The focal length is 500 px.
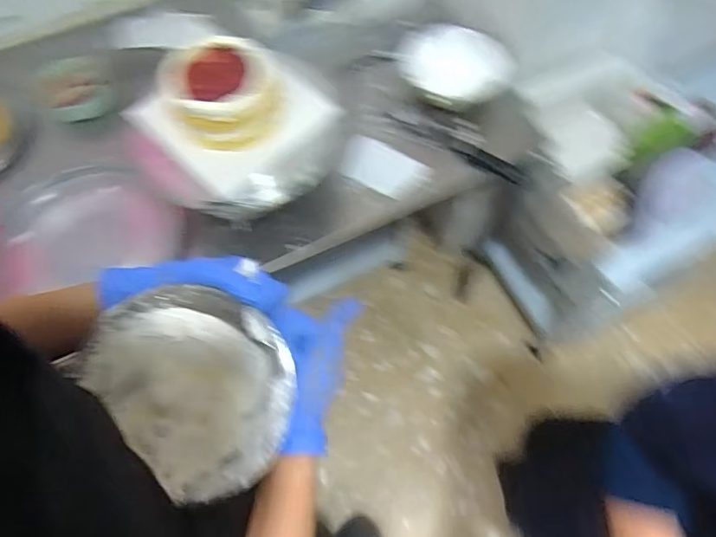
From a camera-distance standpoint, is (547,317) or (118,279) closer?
(118,279)

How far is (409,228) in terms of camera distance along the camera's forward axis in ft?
4.925

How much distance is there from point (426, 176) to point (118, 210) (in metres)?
0.534

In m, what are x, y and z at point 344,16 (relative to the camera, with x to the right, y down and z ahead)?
(-0.028, -0.506, 1.008)

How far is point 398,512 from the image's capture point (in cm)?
130.1

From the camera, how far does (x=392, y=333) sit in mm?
1482

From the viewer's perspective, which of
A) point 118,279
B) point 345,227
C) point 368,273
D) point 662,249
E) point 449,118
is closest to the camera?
point 118,279

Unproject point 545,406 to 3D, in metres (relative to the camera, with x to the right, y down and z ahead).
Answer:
(0.510, 0.375, 1.360)

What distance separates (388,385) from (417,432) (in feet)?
0.485

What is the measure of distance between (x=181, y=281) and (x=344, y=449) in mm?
1075

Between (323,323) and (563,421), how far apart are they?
42.22 inches

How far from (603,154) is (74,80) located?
98.3cm

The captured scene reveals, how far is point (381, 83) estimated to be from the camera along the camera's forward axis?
90.9cm

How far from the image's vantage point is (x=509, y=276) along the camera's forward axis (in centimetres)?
140.6

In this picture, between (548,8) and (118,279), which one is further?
(548,8)

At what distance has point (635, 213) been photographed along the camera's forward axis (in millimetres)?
936

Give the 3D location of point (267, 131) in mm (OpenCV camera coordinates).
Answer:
(-125, -188, 688)

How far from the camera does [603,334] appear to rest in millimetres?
1362

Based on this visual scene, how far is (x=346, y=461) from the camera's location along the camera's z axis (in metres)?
1.351

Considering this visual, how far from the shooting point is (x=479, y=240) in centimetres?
141.8

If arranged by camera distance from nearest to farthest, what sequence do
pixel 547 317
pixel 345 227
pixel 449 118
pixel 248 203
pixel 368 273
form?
pixel 248 203 → pixel 345 227 → pixel 449 118 → pixel 547 317 → pixel 368 273

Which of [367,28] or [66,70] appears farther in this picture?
[367,28]

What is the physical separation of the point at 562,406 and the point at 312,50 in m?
1.106
